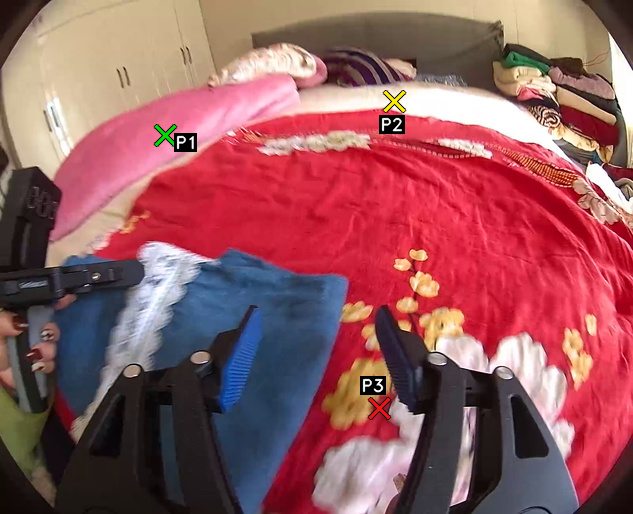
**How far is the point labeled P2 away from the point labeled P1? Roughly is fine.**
761 mm

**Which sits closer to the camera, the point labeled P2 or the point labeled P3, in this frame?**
The point labeled P3

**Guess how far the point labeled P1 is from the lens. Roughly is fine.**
564 mm

